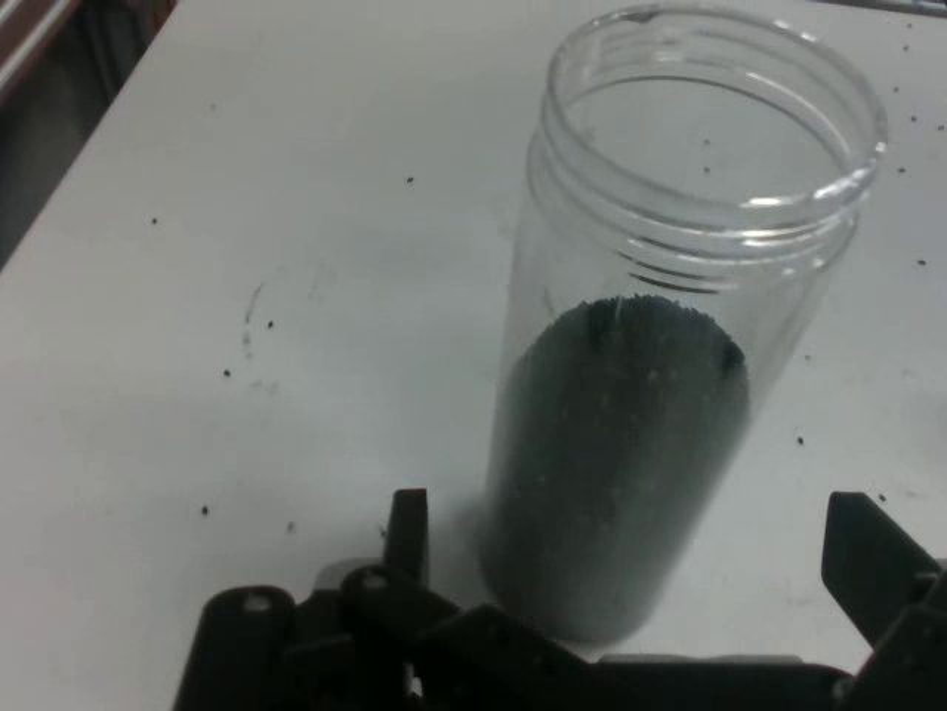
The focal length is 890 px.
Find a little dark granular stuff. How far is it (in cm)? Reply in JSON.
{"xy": [619, 422], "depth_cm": 19.2}
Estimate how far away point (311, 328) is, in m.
0.36
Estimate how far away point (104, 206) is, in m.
0.40
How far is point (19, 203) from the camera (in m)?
0.75
